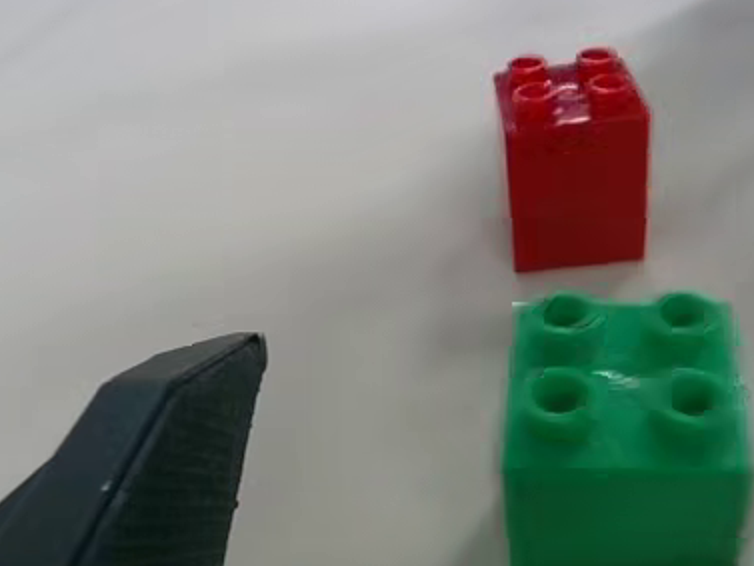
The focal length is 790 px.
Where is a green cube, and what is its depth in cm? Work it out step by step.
Position in the image: (625, 453)
Edges: (503, 462), (749, 462)
Size in pixels = 749 - 503 = 246 px
Physical size ≈ 3.1 cm
Depth = focal length · physical size / size in pixels = 790 · 3.1 / 246 = 10.0 cm
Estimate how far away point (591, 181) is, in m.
0.18
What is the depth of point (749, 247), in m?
0.20
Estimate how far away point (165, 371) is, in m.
0.08
